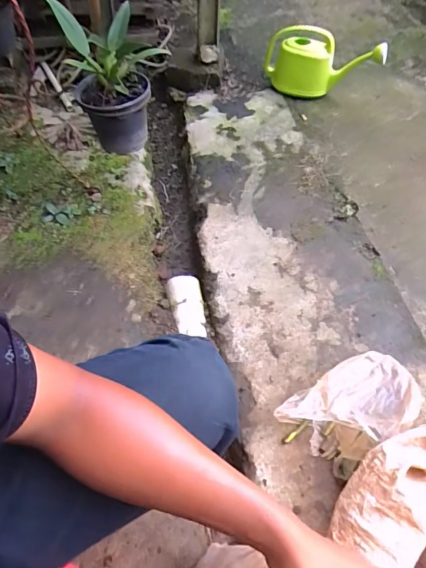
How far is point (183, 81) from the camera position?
1551 millimetres

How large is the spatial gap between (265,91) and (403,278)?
912 millimetres

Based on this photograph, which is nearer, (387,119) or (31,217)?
(31,217)

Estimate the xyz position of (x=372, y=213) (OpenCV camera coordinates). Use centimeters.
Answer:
(43.8, -19.3, 116.8)

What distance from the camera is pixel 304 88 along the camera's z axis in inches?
61.46

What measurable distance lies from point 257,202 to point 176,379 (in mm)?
825

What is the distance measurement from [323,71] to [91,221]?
1.006 m

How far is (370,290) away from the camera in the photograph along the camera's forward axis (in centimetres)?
100.1

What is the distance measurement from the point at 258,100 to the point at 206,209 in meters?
0.623

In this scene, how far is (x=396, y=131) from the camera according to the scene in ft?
4.766

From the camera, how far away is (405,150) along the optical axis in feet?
4.585

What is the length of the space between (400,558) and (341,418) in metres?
0.229

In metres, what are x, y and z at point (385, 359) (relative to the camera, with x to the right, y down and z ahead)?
(0.343, 0.150, 0.837)

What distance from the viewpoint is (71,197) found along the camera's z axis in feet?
3.866

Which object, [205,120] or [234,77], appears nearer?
[205,120]

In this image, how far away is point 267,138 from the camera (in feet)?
4.468

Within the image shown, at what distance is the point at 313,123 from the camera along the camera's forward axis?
144.8 cm

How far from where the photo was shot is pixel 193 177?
4.226ft

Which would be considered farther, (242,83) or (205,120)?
(242,83)

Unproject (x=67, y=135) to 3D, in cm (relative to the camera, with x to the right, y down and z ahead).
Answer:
(-45.8, -46.8, 133.4)

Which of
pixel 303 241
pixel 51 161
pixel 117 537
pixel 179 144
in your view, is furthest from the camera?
pixel 179 144

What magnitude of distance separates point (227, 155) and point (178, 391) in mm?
989

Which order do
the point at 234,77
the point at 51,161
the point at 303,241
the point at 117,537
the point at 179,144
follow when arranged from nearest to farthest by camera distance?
the point at 117,537 → the point at 303,241 → the point at 51,161 → the point at 179,144 → the point at 234,77
